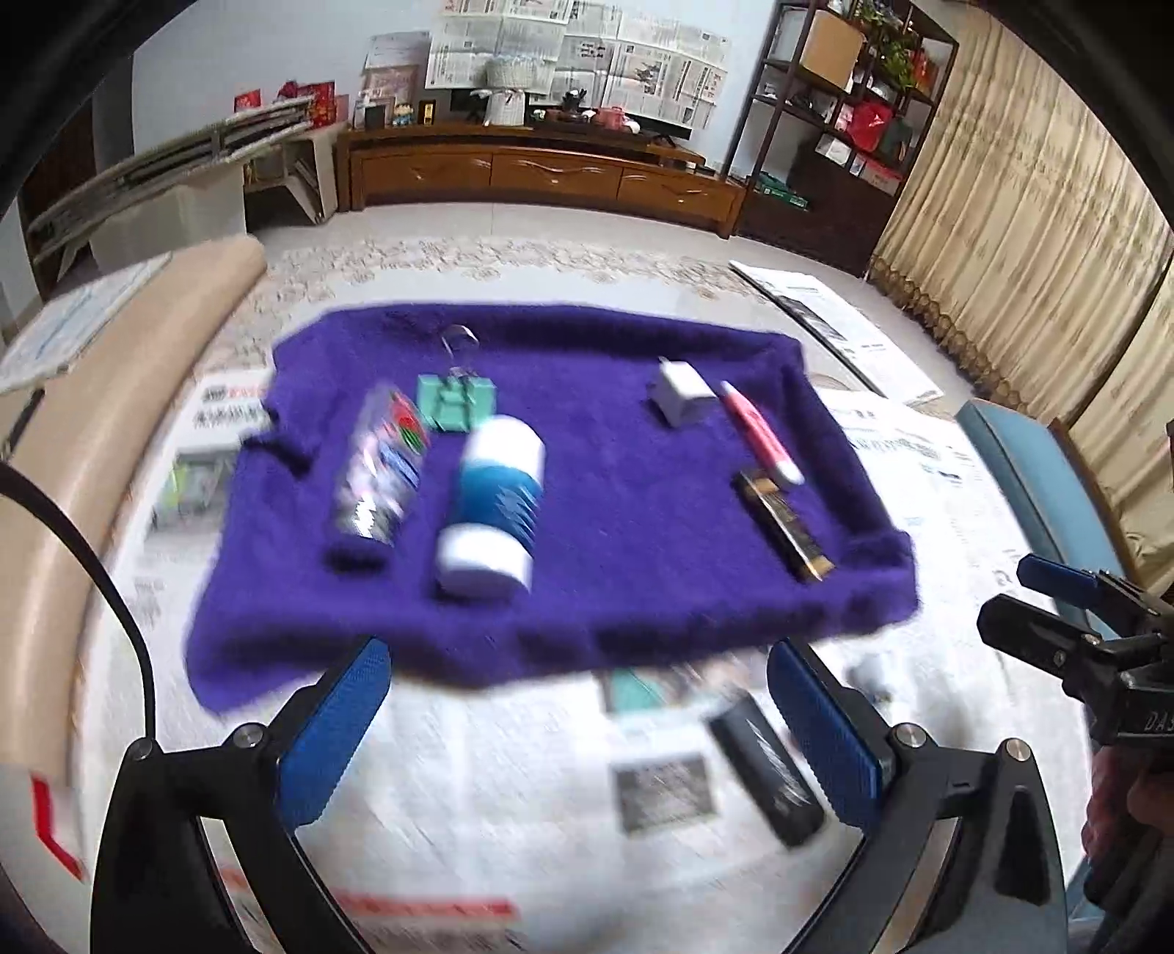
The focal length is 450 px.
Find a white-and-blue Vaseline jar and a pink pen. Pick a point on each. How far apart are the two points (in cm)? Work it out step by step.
White-and-blue Vaseline jar: at (486, 541), depth ≈ 16.3 cm
Pink pen: at (768, 448), depth ≈ 25.8 cm
Offset across the image ≈ 15.8 cm
Depth offset = 25.8 - 16.3 = 9.5 cm
Distance = √(offset across the image² + depth offset²) = √(15.8² + 9.5²) = 18.4 cm
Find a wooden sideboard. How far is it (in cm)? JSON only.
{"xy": [450, 160], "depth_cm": 138.0}
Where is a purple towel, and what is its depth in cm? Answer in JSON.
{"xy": [654, 568], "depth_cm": 20.9}
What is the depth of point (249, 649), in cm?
13.3
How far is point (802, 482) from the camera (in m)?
0.26
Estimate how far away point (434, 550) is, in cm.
19.4
